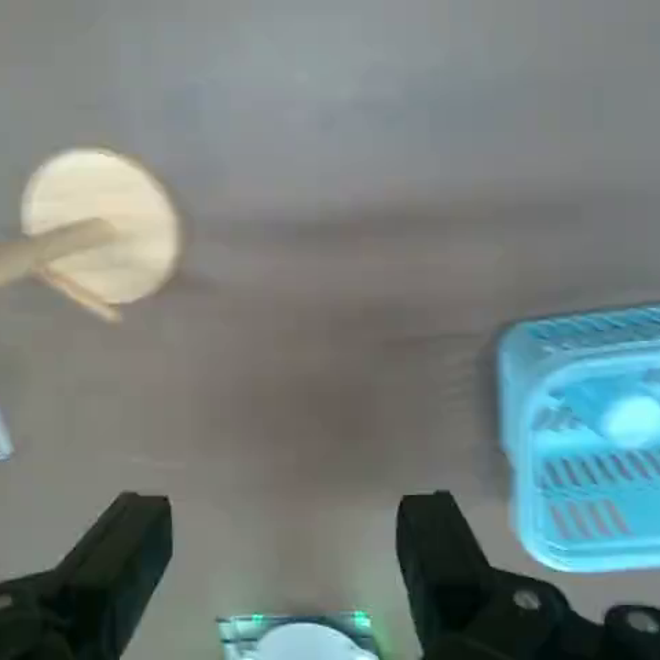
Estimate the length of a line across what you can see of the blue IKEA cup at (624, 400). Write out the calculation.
Actual size ≈ 5.9 cm
Opposite edges: (596, 432), (641, 383)
Size in the image = sqrt((641 - 596)^2 + (432 - 383)^2) = 67 px
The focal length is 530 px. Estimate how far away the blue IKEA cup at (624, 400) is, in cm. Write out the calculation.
Distance = focal length * actual size / size in the image = 530 * 5.9 / 67 = 46.7 cm
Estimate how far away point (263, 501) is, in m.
0.629
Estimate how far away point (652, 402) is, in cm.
46.1
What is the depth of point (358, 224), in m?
0.506
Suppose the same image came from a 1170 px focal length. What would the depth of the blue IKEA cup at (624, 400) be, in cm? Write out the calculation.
Distance = focal length * actual size / size in the image = 1170 * 5.9 / 67 = 103.0 cm
